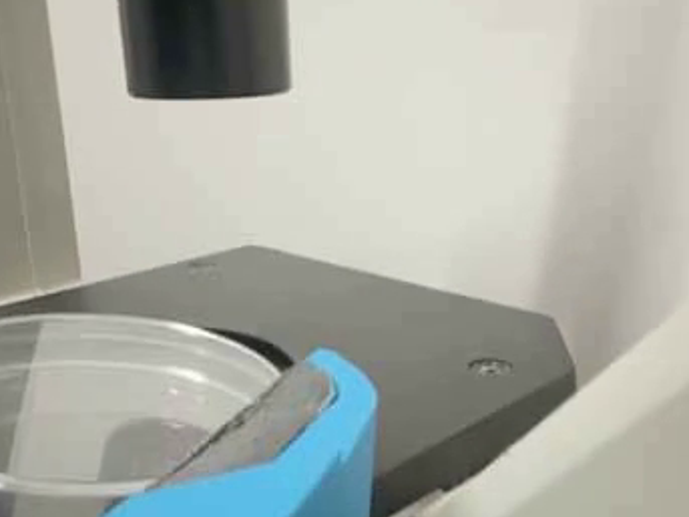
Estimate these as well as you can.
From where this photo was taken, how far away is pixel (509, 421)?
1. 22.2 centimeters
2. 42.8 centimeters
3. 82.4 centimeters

1

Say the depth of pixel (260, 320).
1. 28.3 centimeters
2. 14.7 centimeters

1

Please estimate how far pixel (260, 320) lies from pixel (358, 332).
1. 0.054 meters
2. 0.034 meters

2

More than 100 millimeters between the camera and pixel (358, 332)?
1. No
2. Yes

2

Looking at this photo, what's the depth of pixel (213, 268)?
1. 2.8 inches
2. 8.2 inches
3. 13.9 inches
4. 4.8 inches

3

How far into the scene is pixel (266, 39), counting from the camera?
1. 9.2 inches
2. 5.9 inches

1

